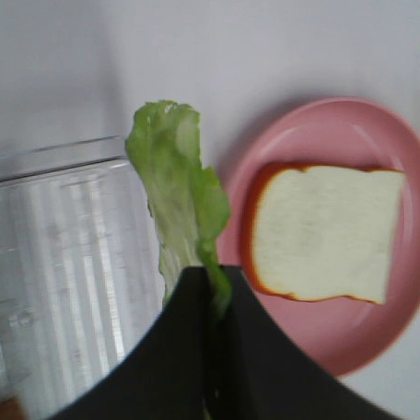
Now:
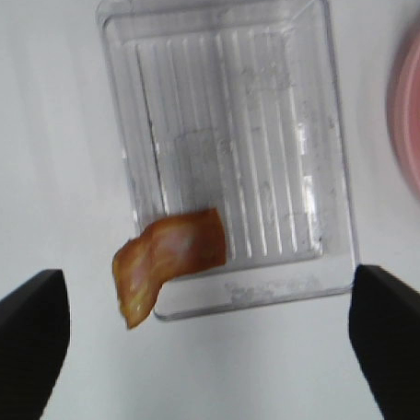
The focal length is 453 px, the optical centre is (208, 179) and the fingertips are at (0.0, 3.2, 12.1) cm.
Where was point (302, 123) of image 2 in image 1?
[118, 276]
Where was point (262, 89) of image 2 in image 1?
[70, 246]
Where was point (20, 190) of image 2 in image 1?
out of view
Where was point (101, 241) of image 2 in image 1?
out of view
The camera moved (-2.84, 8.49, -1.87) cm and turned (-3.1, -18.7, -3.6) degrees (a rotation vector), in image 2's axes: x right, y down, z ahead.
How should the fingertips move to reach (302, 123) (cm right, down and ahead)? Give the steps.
Match in image 1: (118, 276)
Lens distortion: small
Corrected for the turn = (118, 276) rotated by (3.1, 18.7, 3.6) degrees = (262, 248)
Shift in y = 248 − 123 = 125 px
Pixels from centre = 248 − 179 = 69 px
Depth = (focal length × move down − pixels from centre × move ahead) / shift = (453 × 8.49 − 69 × (-1.87)) / 125 = (3845.97 − (-129.03)) / 125 = 3975 / 125 = 31.8 cm
Right of the camera = (x − centre x) × depth / focal length = (302 − 208) × 31.8 / 453 = 6.6 cm
Down from the camera = (y − centre y) × depth / focal length = (123 − 179) × 31.8 / 453 = -3.9 cm
Offset = (right, down, depth) − fingertips = (6.6, -3.9, 31.8) − (0.0, 3.2, 12.1) = (6.6, -7.1, 19.7) cm
Would the fingertips close on that exact spot? no
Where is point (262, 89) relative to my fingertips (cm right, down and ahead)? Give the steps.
Match in image 1: (70, 246)
Lens distortion: small
Corrected for the turn = (70, 246) rotated by (3.1, 18.7, 3.6) degrees = (219, 215)
Shift in y = 215 − 89 = 126 px
Pixels from centre = 215 − 179 = 36 px
Depth = (focal length × move down − pixels from centre × move ahead) / shift = (453 × 8.49 − 36 × (-1.87)) / 126 = (3845.97 − (-67.32)) / 126 = 3913.29 / 126 = 31.1 cm
Right of the camera = (x − centre x) × depth / focal length = (262 − 208) × 31.1 / 453 = 3.7 cm
Down from the camera = (y − centre y) × depth / focal length = (89 − 179) × 31.1 / 453 = -6.2 cm
Offset = (right, down, depth) − fingertips = (3.7, -6.2, 31.1) − (0.0, 3.2, 12.1) = (3.7, -9.4, 19.0) cm
Would the fingertips close on that exact spot? no
